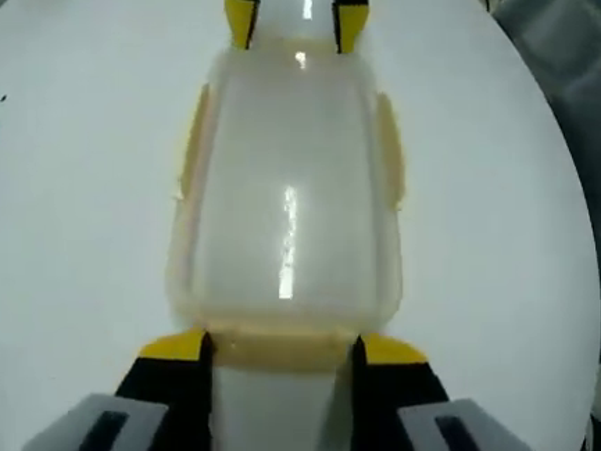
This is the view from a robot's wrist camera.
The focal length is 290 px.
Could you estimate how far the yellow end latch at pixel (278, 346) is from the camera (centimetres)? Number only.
12.2
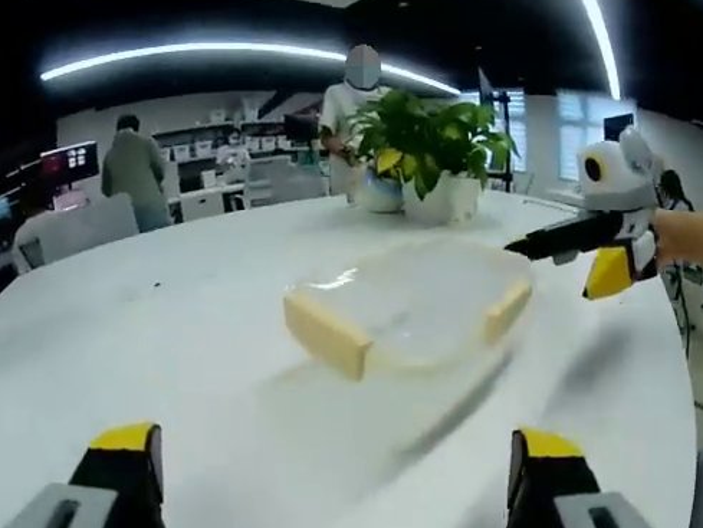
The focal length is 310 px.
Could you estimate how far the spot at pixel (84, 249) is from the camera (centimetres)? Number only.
91.2
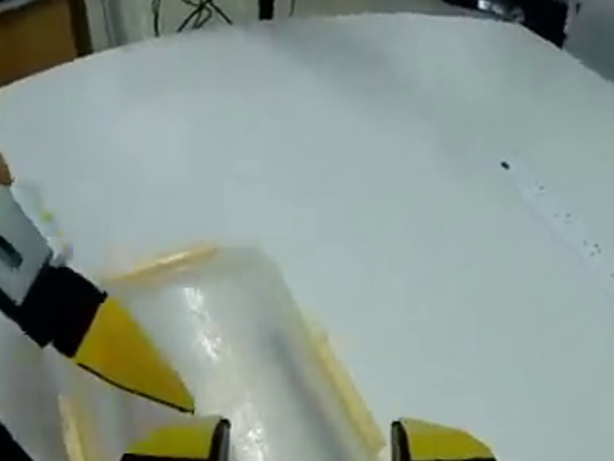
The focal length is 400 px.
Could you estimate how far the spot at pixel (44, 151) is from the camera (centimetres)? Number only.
36.8
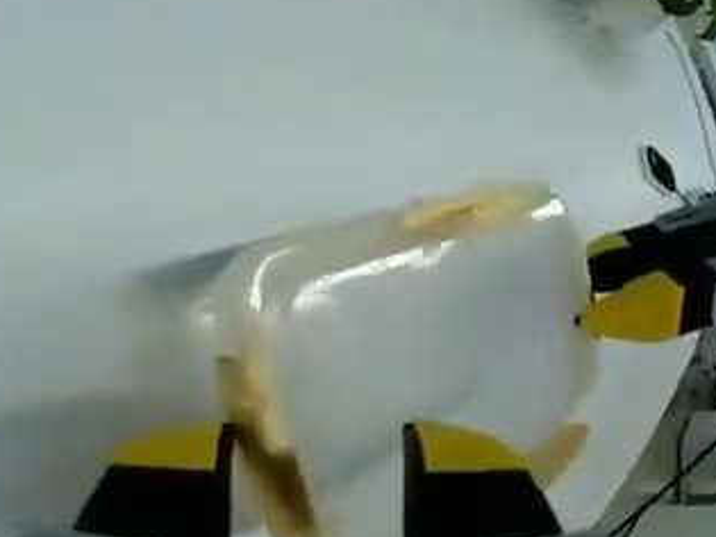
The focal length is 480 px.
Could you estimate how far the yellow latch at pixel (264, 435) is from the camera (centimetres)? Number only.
10.8
